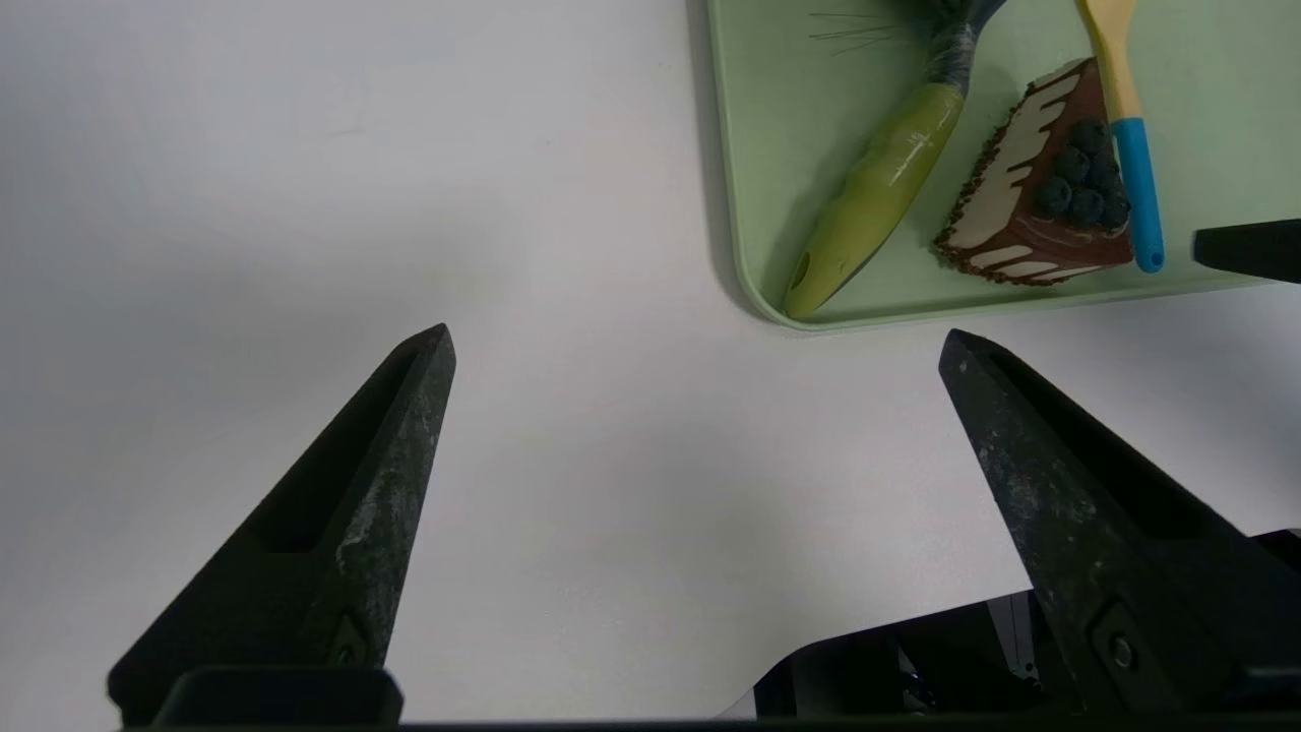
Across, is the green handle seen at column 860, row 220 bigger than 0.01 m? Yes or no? yes
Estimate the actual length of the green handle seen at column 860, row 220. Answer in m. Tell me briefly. The longest visible dimension of the green handle seen at column 860, row 220 is 0.118 m.
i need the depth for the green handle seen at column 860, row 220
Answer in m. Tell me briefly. The green handle seen at column 860, row 220 sits 0.269 m from the camera.
